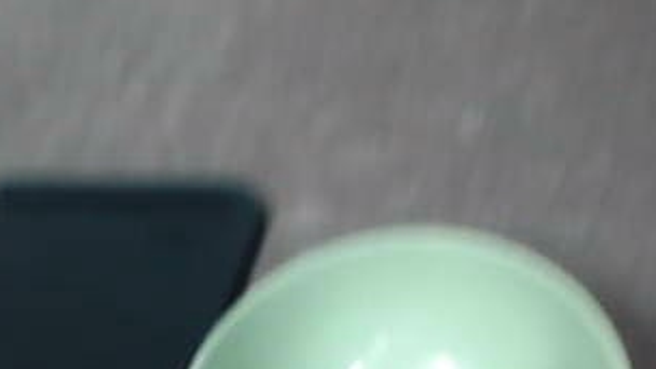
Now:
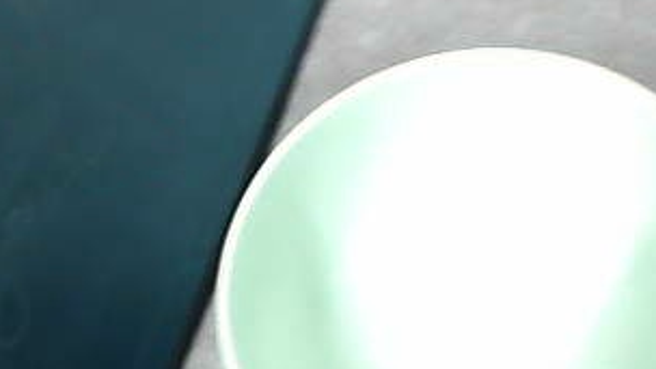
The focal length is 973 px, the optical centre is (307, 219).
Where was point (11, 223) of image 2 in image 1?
out of view
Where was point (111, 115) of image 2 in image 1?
[82, 335]
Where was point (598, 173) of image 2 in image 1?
[505, 335]
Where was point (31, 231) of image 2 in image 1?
out of view
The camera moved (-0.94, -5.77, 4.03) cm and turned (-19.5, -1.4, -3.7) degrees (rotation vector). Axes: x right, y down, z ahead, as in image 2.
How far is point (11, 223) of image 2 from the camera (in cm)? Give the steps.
Same point in image 1: out of view, so can't triangulate
Estimated depth ~ 35.0 cm
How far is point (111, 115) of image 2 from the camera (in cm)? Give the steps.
Same point in image 1: (82, 335)
Lens distortion: small
With the camera's turn undone = (82, 335) rotated by (19.5, 1.4, 3.7) degrees = (107, -14)
Disparity in y = -14 - 115 = -129 px
Pixels from centre = -14 - 219 = -233 px
Depth = (focal length * move down - pixels from centre * move ahead) / disparity = (973 * (-5.77) - (-233) * 4.03) / (-129) = (-5614.21 - (-938.99)) / (-129) = -4675.22 / (-129) = 36.2 cm
